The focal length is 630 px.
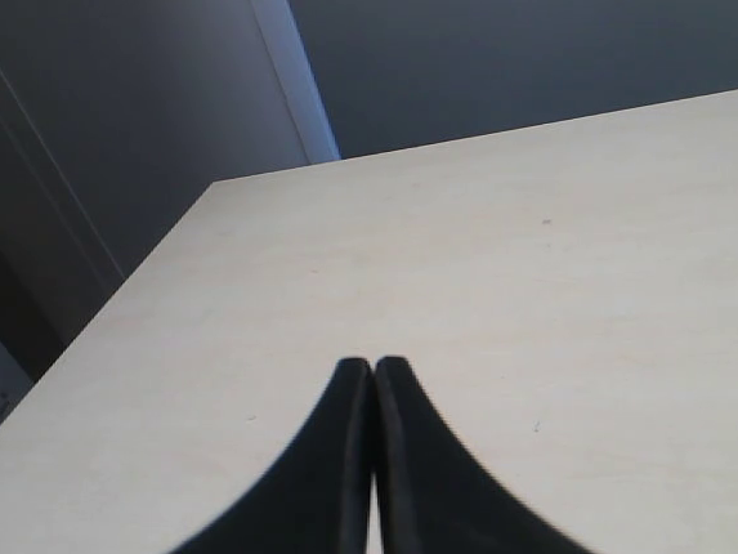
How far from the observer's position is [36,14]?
0.847 metres

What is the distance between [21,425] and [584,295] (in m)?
0.378

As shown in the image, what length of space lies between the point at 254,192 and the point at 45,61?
1.489 ft

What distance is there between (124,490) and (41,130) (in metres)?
0.775

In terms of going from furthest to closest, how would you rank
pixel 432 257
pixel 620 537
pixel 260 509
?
pixel 432 257
pixel 620 537
pixel 260 509

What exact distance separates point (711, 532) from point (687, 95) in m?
0.648

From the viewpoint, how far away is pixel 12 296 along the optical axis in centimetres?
111.3

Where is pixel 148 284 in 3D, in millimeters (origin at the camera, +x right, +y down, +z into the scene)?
(-193, 6, 557)

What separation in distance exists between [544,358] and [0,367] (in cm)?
98.2

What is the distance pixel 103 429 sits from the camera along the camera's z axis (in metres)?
0.408

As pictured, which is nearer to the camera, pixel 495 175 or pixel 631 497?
pixel 631 497

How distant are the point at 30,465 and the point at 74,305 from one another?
0.825 meters

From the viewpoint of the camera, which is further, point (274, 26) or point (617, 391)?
point (274, 26)

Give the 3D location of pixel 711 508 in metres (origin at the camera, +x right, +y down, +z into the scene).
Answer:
(0.136, 0.092, 0.262)

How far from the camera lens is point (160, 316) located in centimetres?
50.5

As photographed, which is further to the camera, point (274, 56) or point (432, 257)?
point (274, 56)

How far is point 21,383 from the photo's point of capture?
3.548ft

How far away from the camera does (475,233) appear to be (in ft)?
1.570

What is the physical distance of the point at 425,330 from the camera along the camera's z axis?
0.400 meters

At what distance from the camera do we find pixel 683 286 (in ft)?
1.217

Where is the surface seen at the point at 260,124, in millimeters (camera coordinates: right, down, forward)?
(-153, -216, 886)

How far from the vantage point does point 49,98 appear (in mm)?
918

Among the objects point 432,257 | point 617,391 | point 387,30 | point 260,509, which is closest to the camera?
point 260,509
